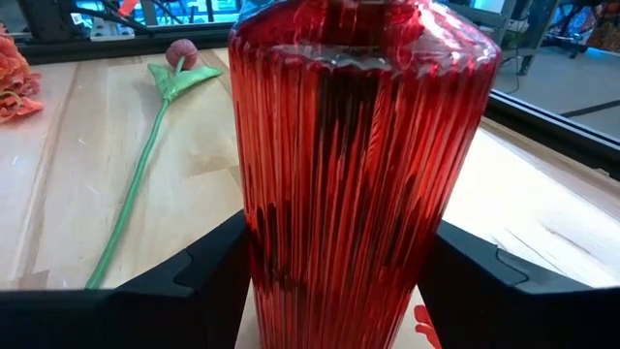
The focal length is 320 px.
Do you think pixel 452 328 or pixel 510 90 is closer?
pixel 452 328

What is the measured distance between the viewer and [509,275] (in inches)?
2.47

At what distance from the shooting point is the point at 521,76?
3023mm

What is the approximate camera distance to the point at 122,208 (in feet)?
0.582

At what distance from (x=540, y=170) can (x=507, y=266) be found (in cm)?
20.9

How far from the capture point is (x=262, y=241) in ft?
0.265

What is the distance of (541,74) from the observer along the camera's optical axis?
308.7cm

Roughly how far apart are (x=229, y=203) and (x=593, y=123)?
2.982 meters

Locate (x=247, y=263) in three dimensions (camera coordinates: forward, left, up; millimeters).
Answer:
(87, 17, -25)

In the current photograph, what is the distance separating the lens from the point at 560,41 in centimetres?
350.9

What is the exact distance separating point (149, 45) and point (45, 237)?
33.3 centimetres

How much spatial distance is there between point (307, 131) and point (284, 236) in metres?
0.028

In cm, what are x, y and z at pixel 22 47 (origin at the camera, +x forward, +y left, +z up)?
(35.7, 32.6, 14.0)

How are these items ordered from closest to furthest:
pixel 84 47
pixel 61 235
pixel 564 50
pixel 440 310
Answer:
1. pixel 440 310
2. pixel 61 235
3. pixel 84 47
4. pixel 564 50

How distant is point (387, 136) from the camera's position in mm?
56

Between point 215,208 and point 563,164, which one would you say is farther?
point 563,164

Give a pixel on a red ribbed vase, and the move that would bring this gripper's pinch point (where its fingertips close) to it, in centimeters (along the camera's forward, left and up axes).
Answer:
[360,145], offset (-5.3, 0.1, 2.3)

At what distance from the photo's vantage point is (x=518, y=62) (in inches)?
117.21
